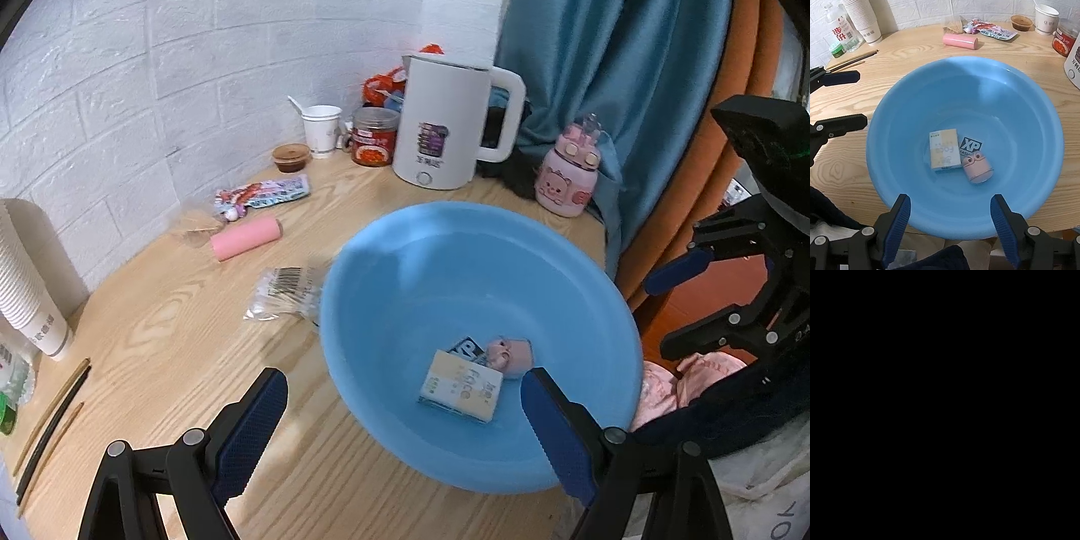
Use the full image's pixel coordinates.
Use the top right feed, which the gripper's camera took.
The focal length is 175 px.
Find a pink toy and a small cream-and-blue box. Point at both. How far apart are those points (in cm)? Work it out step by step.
Pink toy: pixel (977, 170), depth ≈ 24.9 cm
Small cream-and-blue box: pixel (945, 150), depth ≈ 26.1 cm
Gap in the image plane ≈ 5.4 cm
Depth gap = 26.1 - 24.9 = 1.2 cm
Distance = √(gap in the image plane² + depth gap²) = √(5.4² + 1.2²) = 5.5 cm
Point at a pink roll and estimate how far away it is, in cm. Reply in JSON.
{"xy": [960, 41], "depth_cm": 37.7}
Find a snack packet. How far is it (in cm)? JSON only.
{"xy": [992, 30], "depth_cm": 41.3}
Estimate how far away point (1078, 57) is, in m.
0.28
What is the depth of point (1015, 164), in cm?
25.9
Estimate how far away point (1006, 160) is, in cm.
27.0
